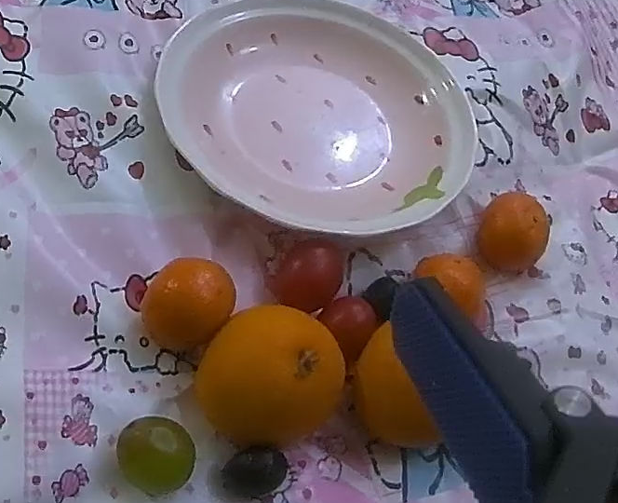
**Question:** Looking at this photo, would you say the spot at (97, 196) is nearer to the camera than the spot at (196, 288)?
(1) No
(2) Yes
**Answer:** (1) No

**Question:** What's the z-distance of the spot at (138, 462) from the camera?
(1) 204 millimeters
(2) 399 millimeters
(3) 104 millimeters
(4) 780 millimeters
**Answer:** (1) 204 millimeters

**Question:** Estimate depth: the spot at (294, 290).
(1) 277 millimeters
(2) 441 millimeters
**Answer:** (1) 277 millimeters

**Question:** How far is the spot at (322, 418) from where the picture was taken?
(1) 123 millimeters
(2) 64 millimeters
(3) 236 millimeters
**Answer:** (3) 236 millimeters

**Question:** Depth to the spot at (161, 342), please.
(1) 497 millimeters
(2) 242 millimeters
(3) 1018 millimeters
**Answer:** (2) 242 millimeters

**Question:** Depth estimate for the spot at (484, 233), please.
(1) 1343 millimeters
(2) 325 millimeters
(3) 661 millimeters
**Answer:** (2) 325 millimeters

